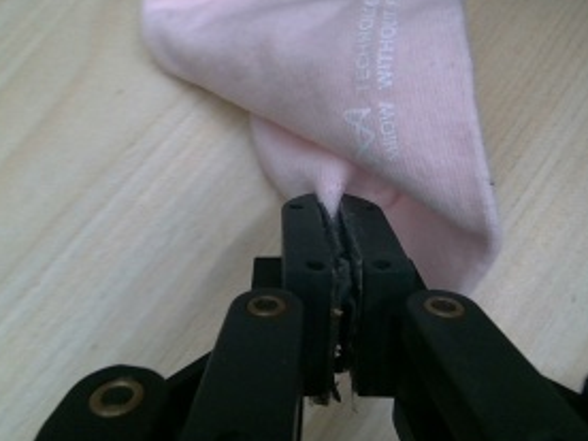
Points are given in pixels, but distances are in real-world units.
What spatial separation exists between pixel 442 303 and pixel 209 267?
0.063m

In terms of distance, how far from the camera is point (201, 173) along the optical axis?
123mm

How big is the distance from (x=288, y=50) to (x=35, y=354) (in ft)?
0.309

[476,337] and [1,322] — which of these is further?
[1,322]

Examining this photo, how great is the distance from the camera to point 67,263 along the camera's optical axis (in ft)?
0.383

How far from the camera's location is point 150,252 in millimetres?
118

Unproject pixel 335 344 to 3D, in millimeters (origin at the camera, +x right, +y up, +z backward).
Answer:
(7, -21, -79)

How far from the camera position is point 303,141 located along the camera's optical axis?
0.098 metres

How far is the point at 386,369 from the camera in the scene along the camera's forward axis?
0.255 ft

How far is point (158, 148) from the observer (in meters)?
0.124

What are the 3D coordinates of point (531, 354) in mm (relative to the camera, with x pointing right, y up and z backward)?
(57, -32, -113)

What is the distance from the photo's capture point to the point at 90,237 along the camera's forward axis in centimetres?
11.8

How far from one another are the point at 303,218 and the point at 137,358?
57mm

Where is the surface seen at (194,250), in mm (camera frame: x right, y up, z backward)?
(-25, -8, -118)

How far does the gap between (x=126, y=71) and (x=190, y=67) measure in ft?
0.070

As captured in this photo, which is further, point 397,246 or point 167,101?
point 167,101

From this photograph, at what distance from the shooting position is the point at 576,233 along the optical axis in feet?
0.393

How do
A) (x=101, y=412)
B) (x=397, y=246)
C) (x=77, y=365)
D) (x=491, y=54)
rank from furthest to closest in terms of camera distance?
(x=491, y=54) > (x=77, y=365) > (x=397, y=246) > (x=101, y=412)

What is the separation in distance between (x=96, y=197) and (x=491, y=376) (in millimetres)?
102

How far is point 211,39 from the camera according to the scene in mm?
115

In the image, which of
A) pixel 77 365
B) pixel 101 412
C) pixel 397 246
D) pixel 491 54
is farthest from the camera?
pixel 491 54

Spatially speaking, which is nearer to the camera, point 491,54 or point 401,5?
point 401,5
